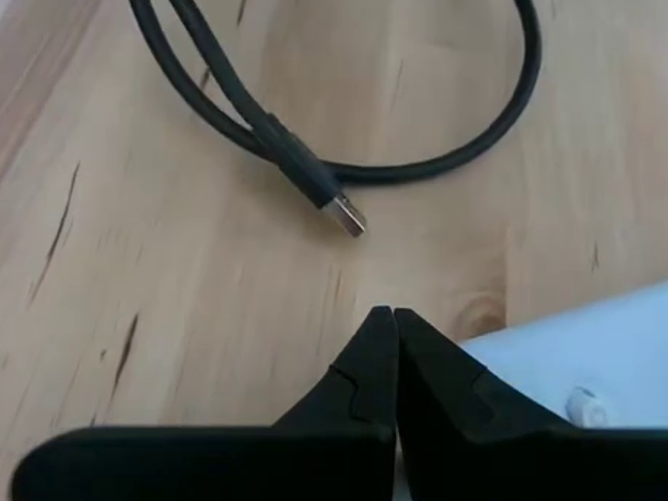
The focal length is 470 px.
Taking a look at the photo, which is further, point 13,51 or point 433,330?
point 13,51

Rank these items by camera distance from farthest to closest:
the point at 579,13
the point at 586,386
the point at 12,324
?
the point at 579,13
the point at 12,324
the point at 586,386

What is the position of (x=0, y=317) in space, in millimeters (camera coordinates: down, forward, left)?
(17, 124, 86)

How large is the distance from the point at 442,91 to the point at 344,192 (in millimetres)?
54

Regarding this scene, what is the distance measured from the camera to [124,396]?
0.12 m

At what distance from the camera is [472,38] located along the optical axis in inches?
6.84

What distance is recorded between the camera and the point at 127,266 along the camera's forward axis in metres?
0.13

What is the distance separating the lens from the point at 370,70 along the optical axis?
0.16 m

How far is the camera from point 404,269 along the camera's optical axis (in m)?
0.14

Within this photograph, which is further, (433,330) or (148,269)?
(148,269)

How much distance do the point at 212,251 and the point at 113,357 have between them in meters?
0.04

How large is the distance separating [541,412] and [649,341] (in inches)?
1.94

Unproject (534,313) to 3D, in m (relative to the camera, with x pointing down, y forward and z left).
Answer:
(0.018, 0.134, -0.058)

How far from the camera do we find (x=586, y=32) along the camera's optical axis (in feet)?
0.59

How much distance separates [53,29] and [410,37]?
0.401 ft

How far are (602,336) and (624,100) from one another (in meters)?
0.12

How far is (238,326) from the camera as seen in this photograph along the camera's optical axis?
0.418 feet

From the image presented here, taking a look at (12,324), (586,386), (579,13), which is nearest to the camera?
(586,386)

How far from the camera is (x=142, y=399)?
0.389 feet

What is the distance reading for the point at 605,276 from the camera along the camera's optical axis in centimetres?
14.0

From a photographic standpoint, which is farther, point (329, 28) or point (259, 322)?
point (329, 28)

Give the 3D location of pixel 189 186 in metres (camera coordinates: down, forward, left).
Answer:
(-0.019, 0.143, 0.043)

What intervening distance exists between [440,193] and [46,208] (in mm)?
116
